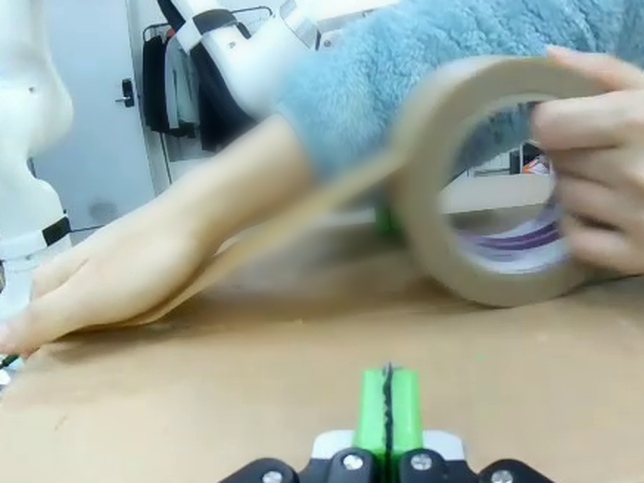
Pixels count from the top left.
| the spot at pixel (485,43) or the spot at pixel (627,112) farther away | The spot at pixel (485,43). |
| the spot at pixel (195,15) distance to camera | 525 mm. |
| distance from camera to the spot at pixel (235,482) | 98 mm. |
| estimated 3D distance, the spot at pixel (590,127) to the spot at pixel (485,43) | 96 mm. |
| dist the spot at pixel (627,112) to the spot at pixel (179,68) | 3839 mm. |
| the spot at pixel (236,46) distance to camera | 532 mm. |
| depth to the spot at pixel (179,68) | 3623 mm. |
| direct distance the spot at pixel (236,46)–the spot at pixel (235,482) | 509 mm. |
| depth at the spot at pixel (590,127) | 185 mm. |
